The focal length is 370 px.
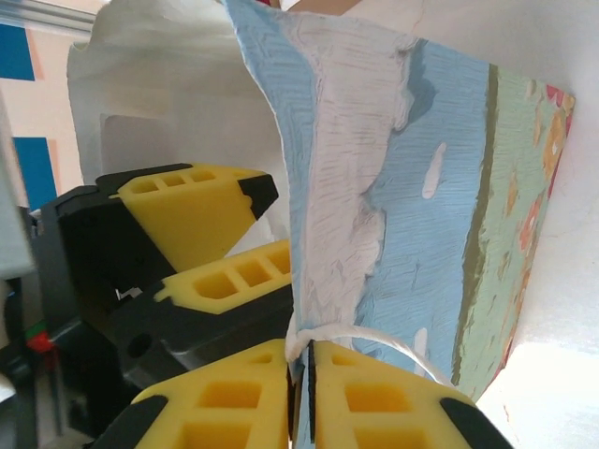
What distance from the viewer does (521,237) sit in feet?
0.76

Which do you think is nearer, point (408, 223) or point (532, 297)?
point (408, 223)

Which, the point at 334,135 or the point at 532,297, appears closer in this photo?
the point at 334,135

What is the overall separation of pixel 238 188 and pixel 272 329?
0.257 ft

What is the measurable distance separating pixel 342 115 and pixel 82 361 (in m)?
0.09

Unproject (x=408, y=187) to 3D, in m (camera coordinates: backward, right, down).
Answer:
(-0.122, 0.037, -0.012)

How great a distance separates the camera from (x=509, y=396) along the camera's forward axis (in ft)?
0.97

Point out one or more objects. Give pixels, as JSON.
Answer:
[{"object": "paper bag", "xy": [421, 187]}]

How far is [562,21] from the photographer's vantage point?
23.7cm

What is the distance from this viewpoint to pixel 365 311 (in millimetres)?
118

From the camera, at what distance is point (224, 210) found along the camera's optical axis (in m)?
0.16

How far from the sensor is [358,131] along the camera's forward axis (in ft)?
0.32

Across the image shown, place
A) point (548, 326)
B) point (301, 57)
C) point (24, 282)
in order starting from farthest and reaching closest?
point (548, 326) → point (24, 282) → point (301, 57)

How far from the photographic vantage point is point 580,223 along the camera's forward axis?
0.25 metres

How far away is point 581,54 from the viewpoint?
0.23 m

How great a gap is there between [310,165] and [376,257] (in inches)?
1.95

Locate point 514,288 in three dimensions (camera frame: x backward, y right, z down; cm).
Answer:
(-25.0, 14.9, 4.4)

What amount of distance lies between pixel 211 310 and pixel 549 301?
273 millimetres
